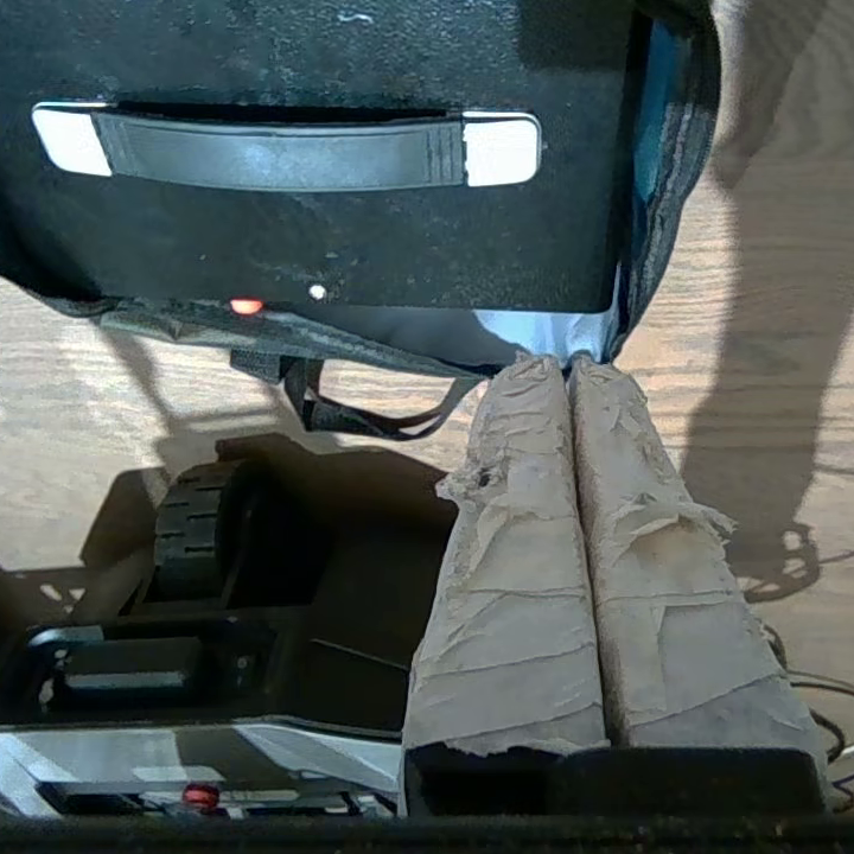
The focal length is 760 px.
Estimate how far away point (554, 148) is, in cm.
29.3
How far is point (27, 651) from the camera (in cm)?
53.2
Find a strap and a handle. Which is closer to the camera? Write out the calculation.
Strap: at (330, 416), depth ≈ 61.4 cm
Handle: at (472, 150), depth ≈ 28.9 cm
Comparison: 28.9 < 61.4
Closer: handle
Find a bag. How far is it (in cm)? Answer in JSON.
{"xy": [403, 170], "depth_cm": 29.2}
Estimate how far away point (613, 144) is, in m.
0.291
